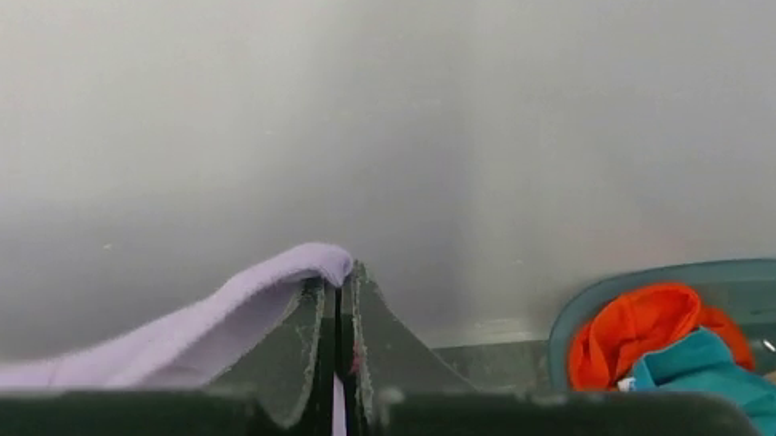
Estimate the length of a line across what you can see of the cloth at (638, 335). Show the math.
Real size ~ 13.0 cm
Edge pixels: (571, 346), (732, 322)
Size in the image = sqrt((732 - 571)**2 + (346 - 322)**2) = 163 px
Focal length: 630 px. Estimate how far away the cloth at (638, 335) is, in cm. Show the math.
Depth = focal length * real size / size in the image = 630 * 13.0 / 163 = 50.2 cm
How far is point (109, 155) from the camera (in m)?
0.407
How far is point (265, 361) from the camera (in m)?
0.088
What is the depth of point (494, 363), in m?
0.575
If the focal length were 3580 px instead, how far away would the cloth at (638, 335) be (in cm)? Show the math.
Depth = focal length * real size / size in the image = 3580 * 13.0 / 163 = 285.5 cm
